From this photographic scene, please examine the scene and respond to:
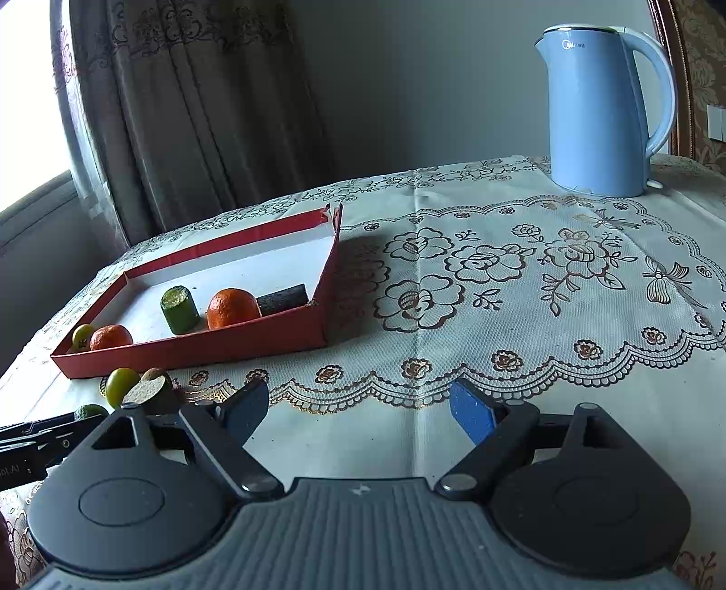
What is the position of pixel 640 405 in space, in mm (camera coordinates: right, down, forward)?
(142, 52, 122)

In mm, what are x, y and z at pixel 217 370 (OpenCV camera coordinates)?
(-104, 50, 230)

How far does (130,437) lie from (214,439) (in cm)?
3.2

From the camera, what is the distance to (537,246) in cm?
26.4

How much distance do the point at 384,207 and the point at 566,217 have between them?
230mm

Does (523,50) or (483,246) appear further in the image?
(523,50)

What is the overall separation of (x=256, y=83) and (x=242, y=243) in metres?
0.96

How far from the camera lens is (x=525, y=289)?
0.733 ft

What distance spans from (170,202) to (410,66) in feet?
2.79

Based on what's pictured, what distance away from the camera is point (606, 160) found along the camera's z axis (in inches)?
12.24

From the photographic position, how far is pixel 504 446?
0.223 feet

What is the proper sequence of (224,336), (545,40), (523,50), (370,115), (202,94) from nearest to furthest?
(224,336) < (545,40) < (523,50) < (202,94) < (370,115)

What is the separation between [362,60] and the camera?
971 millimetres

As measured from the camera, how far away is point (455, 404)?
0.398 feet

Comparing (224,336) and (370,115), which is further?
(370,115)

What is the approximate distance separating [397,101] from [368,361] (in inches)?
42.71

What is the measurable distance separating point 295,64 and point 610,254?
1313 mm

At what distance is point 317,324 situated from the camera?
0.22 m

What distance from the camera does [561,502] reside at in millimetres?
44

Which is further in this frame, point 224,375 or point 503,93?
point 503,93

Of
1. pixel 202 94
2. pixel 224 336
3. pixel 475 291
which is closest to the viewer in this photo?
pixel 224 336

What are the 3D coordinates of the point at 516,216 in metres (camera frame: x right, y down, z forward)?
(0.168, -0.092, 0.328)

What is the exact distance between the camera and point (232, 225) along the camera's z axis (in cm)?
55.1
